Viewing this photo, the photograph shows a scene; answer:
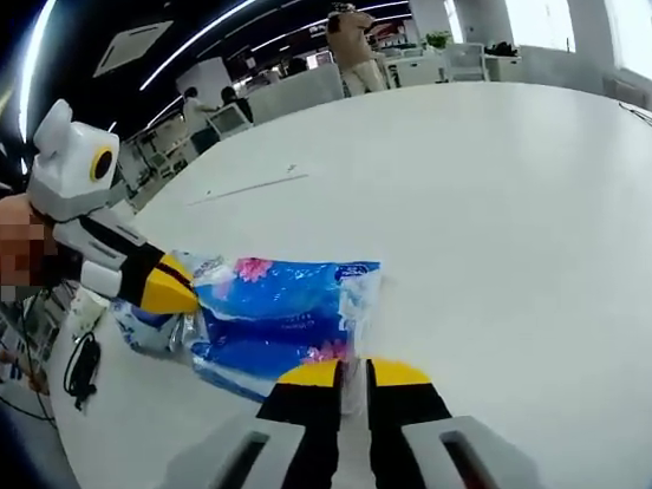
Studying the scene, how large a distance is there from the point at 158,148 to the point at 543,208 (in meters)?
5.970

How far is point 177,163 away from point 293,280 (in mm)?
5126

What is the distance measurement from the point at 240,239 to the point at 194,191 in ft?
1.173

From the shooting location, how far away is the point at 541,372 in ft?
0.263

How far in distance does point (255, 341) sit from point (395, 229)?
0.139 m

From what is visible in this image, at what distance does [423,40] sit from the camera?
2239 millimetres

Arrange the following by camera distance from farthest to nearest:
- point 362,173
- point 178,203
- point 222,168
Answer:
1. point 222,168
2. point 178,203
3. point 362,173

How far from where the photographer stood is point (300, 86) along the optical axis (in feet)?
3.029

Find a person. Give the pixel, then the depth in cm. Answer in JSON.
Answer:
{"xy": [352, 43], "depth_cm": 158.0}

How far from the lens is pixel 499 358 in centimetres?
9.9

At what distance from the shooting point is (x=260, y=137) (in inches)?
27.56

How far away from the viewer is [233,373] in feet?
0.470

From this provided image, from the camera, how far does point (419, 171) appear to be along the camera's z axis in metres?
0.256

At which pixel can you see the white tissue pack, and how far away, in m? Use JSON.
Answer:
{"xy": [141, 326], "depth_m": 0.218}

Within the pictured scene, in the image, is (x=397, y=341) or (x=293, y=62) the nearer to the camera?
(x=397, y=341)

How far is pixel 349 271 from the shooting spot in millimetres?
168

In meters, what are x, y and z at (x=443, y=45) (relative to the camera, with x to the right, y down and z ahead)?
(1.382, -2.505, 2.091)

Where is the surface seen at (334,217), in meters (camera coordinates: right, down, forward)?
(0.009, -0.026, 0.244)

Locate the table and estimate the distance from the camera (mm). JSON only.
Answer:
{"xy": [501, 208], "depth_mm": 175}

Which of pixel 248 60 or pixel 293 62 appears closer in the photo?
pixel 293 62

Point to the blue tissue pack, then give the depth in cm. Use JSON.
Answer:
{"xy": [282, 307], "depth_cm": 15.6}
